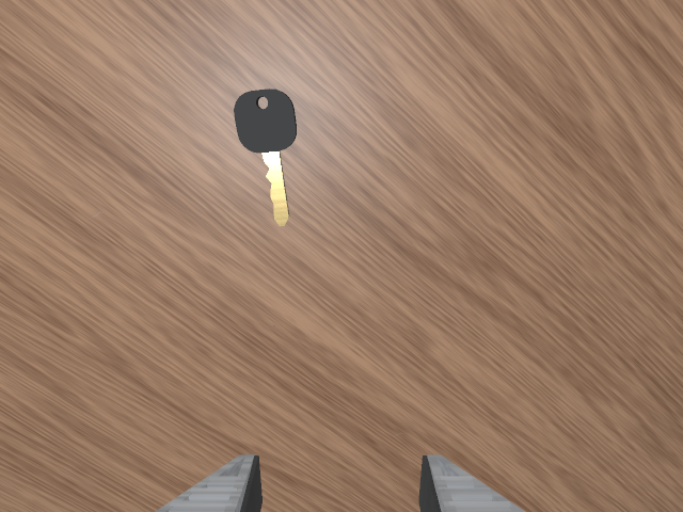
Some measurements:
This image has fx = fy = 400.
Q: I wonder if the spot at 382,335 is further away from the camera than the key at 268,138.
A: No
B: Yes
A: B
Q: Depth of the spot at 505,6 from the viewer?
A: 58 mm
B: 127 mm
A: B
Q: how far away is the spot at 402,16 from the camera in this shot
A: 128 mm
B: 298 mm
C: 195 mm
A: A
